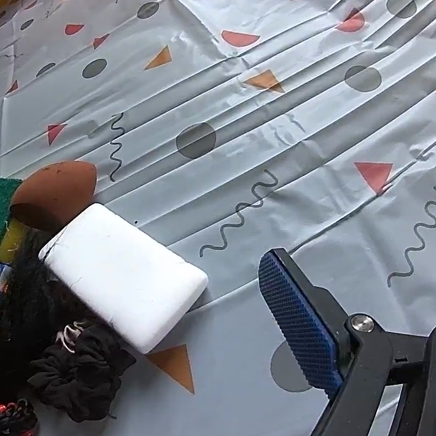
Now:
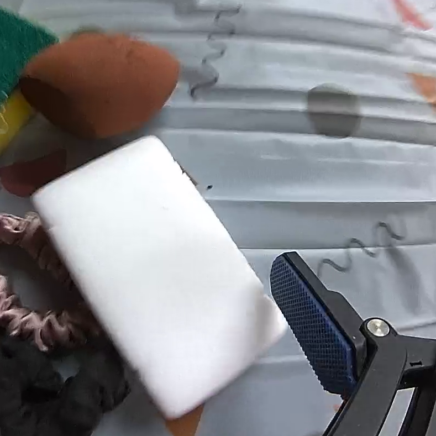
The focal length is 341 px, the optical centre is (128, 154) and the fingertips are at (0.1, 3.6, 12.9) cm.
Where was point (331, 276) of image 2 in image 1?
[232, 233]
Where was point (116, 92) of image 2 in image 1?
[59, 193]
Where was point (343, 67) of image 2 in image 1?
[197, 109]
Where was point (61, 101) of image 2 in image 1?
[35, 211]
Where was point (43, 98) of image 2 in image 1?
[26, 215]
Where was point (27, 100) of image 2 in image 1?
[21, 222]
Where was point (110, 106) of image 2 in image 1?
[58, 201]
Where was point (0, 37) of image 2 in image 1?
out of view
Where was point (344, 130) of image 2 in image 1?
[209, 147]
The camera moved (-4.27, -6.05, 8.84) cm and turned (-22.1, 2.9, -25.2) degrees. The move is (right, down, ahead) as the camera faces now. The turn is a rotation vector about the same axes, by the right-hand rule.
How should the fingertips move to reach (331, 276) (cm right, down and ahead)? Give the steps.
Same point in image 1: (232, 233)
Lens distortion: too large to triangulate
Estimated depth ≈ 12.0 cm
Right of the camera ≈ 8.7 cm
Down from the camera ≈ 5.2 cm
From the fingertips = (right, down, depth) − fingertips = (8.7, 5.2, 12.0) − (0.1, 3.6, 12.9) = (8.6, 1.6, -0.9) cm
Between the fingers? no
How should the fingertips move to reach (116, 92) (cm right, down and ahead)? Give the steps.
Same point in image 1: (59, 193)
Lens distortion: small
Corrected for the turn = (59, 193) rotated by (22.1, -2.9, 25.2) degrees = (57, 23)
Shift in y = 23 − 92 = -69 px
Pixels from centre = 23 − 154 = -131 px
Depth = (focal length × move down − pixels from centre × move ahead) ÷ shift = (341 × (-6.05) − (-131) × 8.84) ÷ (-69) = (-2063.05 − (-1158.04)) ÷ (-69) = -905.01 ÷ (-69) = 13.1 cm
Right of the camera = (x − centre x) × depth ÷ focal length = (116 − 128) × 13.1 ÷ 341 = -0.5 cm
Down from the camera = (y − centre y) × depth ÷ focal length = (92 − 154) × 13.1 ÷ 341 = -2.4 cm
From the fingertips = (right, down, depth) − fingertips = (-0.5, -2.4, 13.1) − (0.1, 3.6, 12.9) = (-0.6, -6.0, 0.2) cm
Between the fingers? no
